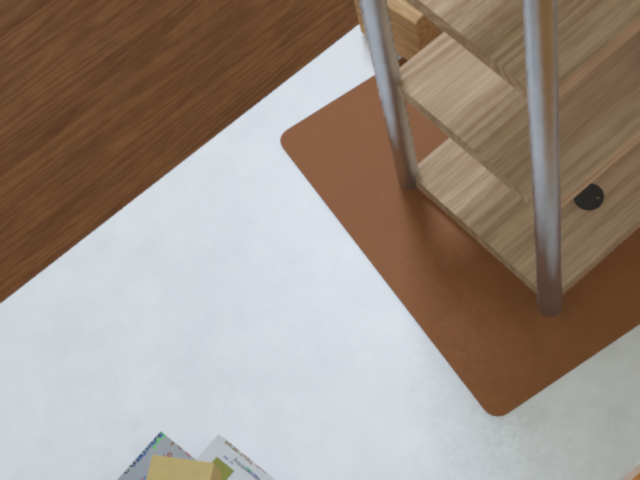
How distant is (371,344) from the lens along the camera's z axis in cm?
118.0

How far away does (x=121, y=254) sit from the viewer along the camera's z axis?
4.153 ft

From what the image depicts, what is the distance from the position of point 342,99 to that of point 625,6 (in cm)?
42.9

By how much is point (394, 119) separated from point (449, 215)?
0.411 feet

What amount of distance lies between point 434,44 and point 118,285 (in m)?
0.371

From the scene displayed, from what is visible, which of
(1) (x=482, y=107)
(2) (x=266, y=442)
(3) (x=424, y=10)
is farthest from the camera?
(2) (x=266, y=442)

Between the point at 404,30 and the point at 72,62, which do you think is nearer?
the point at 404,30

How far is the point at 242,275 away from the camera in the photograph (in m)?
1.234

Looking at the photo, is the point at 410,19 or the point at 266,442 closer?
the point at 266,442

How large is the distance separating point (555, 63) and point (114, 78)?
0.786 m

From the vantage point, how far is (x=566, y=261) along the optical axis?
1170mm

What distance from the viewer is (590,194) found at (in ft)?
3.917

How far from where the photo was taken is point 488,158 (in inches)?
41.59

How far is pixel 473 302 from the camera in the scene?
1182 mm

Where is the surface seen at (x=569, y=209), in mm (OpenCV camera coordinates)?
(220, -27, 1194)

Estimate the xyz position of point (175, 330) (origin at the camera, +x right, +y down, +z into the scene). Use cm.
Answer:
(-13.0, 8.1, 121.8)

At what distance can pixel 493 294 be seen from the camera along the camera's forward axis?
1.182m
